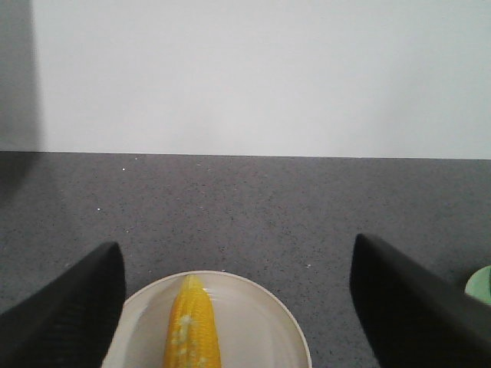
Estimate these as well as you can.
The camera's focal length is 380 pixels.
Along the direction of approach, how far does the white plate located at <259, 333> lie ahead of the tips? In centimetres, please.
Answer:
18.9
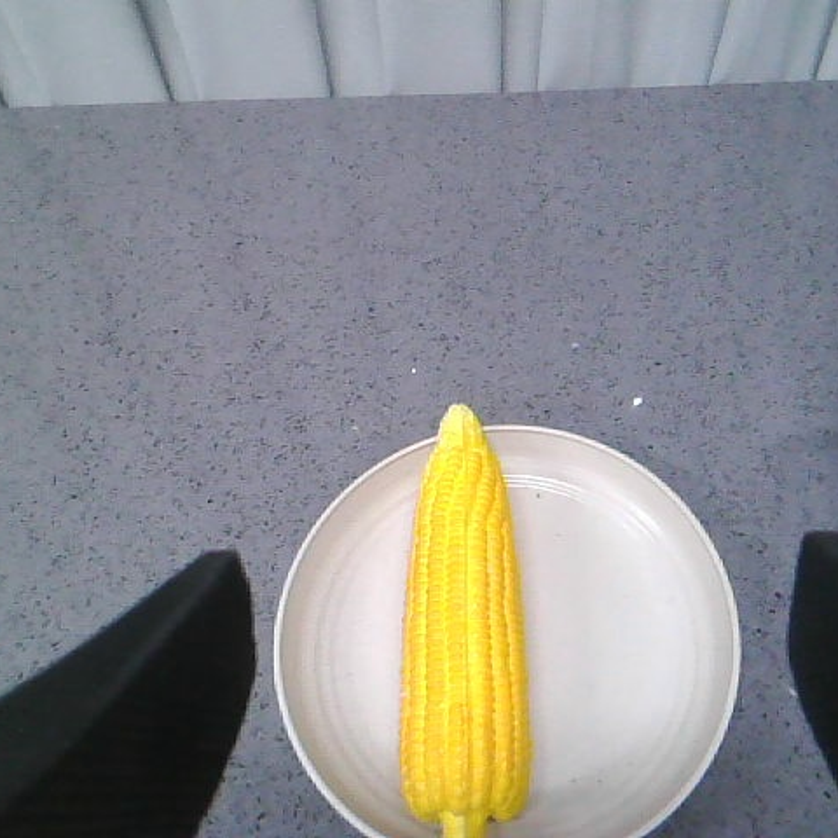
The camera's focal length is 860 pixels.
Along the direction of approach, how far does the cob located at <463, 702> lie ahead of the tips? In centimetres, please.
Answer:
16.5
